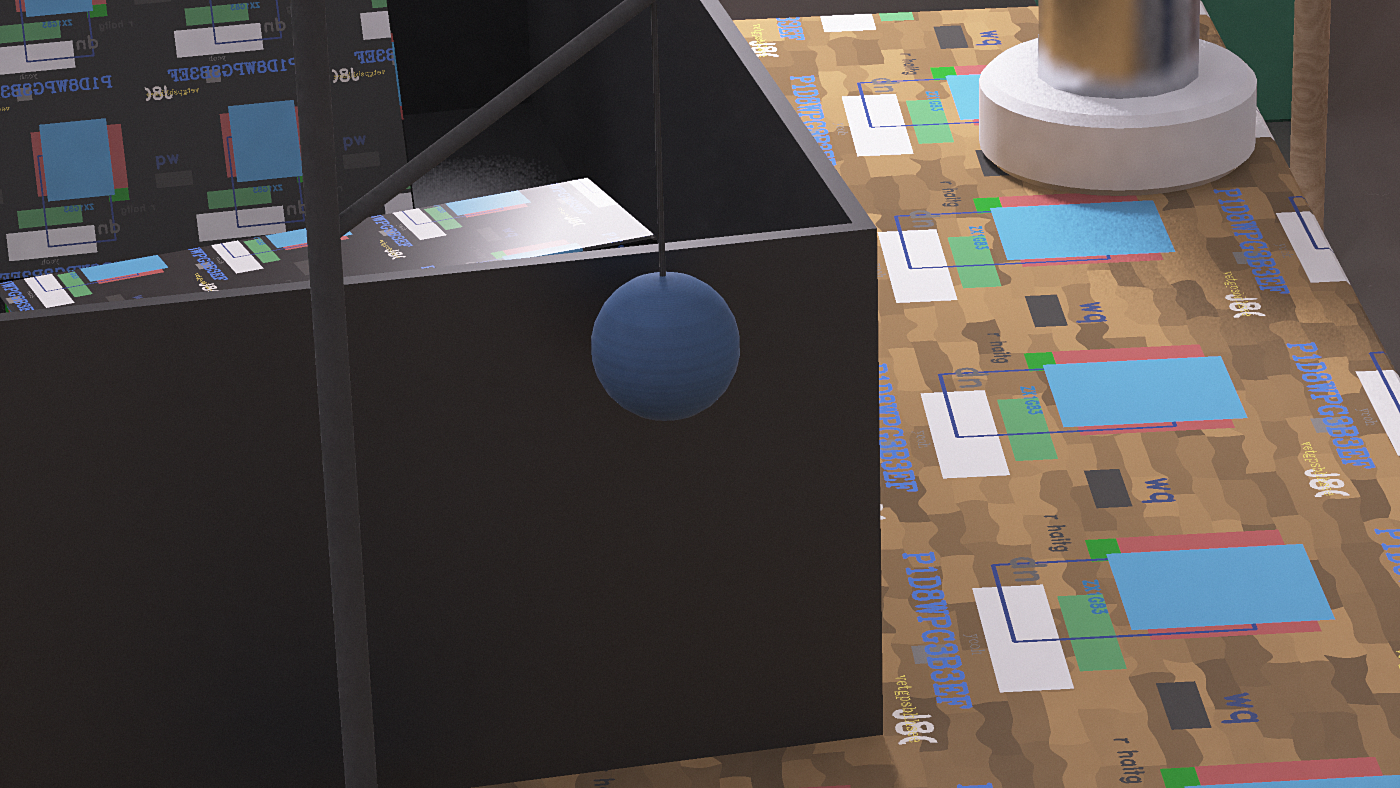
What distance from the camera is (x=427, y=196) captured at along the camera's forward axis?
1756 millimetres

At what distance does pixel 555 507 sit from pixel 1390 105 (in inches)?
102.71

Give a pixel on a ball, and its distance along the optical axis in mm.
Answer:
[665, 346], 1198 mm

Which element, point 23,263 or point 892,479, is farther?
point 23,263

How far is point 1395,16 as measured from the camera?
3999 mm

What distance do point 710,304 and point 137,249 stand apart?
452 mm

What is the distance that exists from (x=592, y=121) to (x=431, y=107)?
6.39 inches

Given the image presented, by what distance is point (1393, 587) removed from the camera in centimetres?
140.9

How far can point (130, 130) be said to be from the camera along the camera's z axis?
1.609m

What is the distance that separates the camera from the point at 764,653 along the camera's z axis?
130.6cm

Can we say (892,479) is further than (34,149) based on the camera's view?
No

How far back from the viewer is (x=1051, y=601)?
4.616ft

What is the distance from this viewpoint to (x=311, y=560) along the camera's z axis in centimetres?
126.1

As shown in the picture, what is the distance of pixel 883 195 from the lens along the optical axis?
5.743 feet

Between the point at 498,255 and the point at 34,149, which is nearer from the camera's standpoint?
the point at 498,255

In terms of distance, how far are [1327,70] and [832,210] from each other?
2.098 meters

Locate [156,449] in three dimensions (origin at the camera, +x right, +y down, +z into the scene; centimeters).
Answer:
(-15.8, 1.6, 123.6)

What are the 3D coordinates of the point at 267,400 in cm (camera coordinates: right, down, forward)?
(-12.6, 0.2, 123.8)
